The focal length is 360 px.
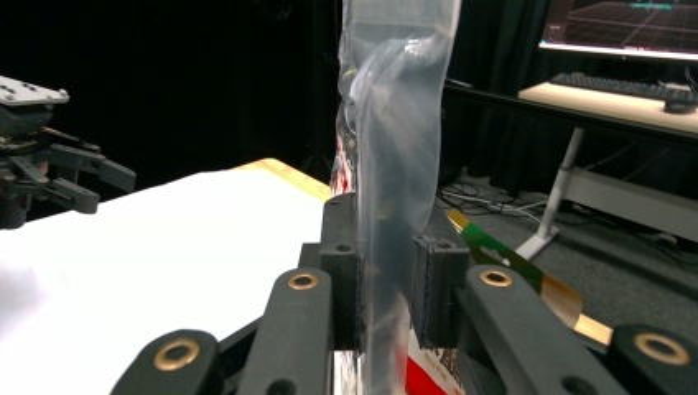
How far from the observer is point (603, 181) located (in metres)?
1.484

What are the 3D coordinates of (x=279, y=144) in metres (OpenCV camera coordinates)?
(-0.335, -0.258, 1.723)

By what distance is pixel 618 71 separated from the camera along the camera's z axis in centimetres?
152.1

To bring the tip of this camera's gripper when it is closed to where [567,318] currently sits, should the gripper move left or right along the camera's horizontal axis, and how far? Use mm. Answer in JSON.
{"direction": "right", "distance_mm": 137}

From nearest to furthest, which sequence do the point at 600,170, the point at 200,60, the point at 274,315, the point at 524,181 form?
the point at 274,315 → the point at 200,60 → the point at 600,170 → the point at 524,181

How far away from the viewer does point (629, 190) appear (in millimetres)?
1431

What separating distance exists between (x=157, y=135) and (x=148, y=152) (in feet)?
0.217

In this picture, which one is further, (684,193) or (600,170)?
(600,170)

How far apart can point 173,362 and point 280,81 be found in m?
1.685

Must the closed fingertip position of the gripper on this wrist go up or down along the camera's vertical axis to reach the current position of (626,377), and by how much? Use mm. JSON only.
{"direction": "down", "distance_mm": 20}

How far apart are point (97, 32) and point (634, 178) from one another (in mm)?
2130

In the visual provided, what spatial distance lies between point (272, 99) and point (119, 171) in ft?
4.240

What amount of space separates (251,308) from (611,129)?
38.35 inches

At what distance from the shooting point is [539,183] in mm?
2063

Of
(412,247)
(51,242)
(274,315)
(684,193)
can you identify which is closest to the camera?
(274,315)

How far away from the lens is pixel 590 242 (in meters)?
1.716

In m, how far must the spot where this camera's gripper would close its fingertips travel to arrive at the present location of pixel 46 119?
0.417

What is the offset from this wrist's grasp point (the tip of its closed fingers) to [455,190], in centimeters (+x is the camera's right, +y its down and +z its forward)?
(63.6, -5.3, 205.5)

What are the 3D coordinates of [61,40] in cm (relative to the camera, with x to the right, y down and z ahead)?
(-82.2, -45.1, 101.9)

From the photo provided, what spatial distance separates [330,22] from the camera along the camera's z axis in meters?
1.547

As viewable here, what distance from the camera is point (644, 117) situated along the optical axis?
3.028 ft

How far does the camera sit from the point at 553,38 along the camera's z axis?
3.672 ft

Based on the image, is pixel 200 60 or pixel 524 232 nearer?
pixel 200 60

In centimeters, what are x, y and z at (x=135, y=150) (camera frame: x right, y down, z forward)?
(-74.9, -16.6, 125.3)

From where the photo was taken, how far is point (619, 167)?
5.256 feet

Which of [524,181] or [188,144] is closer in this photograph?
[188,144]

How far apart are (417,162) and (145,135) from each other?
1.411 m
